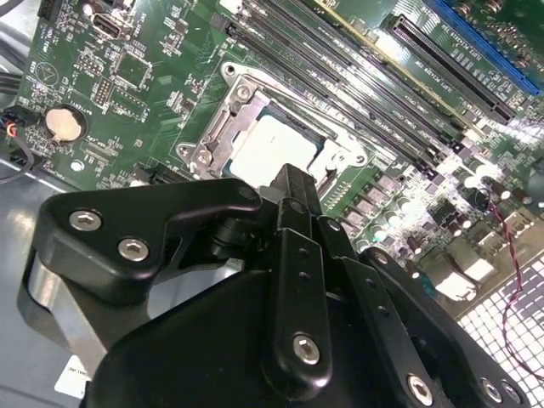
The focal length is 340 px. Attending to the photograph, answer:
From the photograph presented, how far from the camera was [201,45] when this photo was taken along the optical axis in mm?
182

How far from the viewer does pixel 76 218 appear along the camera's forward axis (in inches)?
2.74

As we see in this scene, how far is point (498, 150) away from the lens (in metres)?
0.21

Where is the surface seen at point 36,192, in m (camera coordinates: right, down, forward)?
(-0.144, -0.006, 0.205)

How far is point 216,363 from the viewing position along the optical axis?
0.197 feet

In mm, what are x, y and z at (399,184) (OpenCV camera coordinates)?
(85, -12, 222)

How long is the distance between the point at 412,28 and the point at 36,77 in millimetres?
209

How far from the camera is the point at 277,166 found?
20.7 centimetres

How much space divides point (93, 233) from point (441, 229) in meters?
0.23

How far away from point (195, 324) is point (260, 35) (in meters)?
0.16

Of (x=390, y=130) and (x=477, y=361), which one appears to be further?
(x=390, y=130)

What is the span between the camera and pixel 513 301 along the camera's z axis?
203mm

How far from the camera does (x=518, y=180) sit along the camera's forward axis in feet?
0.72

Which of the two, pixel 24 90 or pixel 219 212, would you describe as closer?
pixel 219 212

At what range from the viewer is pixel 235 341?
66 mm

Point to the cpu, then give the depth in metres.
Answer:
(277, 144), 0.201 metres

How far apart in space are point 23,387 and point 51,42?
0.555ft

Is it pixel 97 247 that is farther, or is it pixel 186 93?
pixel 186 93
